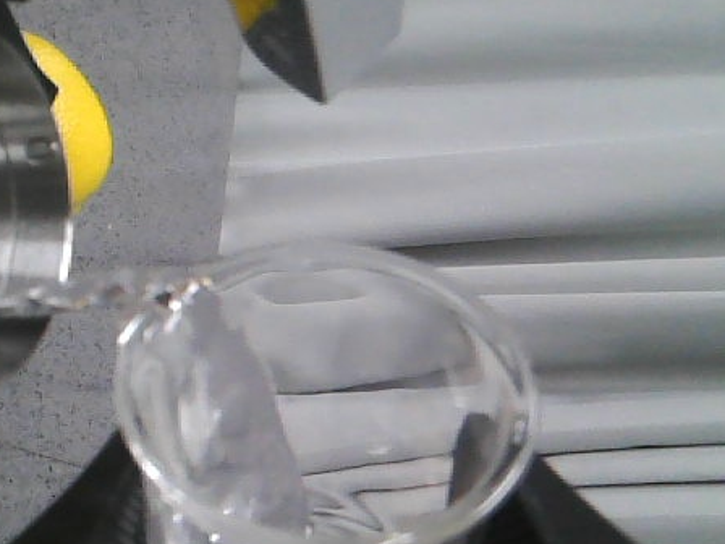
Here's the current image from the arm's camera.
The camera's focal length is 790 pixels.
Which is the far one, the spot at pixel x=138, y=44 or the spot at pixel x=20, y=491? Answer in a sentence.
Between the spot at pixel x=20, y=491 and the spot at pixel x=138, y=44, the one that lies farther from the camera is the spot at pixel x=138, y=44.
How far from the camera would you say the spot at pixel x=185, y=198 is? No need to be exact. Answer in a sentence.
The camera sees the spot at pixel x=185, y=198 at a depth of 655 millimetres.
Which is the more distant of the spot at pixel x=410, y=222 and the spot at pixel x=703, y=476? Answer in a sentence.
Of the pair the spot at pixel x=410, y=222 and the spot at pixel x=703, y=476, the one farther out is the spot at pixel x=410, y=222.
